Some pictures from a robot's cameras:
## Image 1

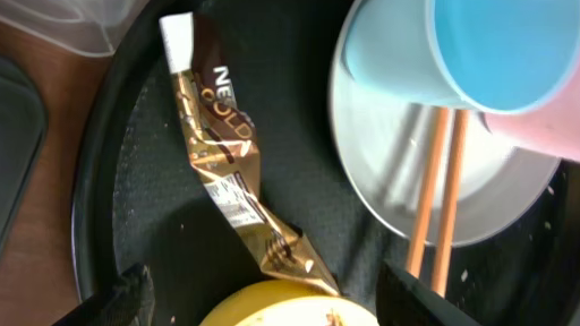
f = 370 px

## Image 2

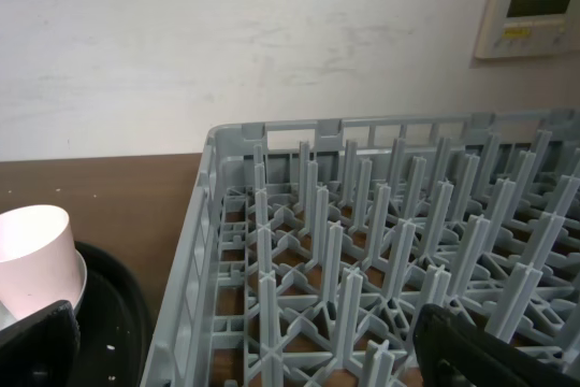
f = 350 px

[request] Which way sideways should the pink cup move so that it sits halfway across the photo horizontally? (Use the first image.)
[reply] left
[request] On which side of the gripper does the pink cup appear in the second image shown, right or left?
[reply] left
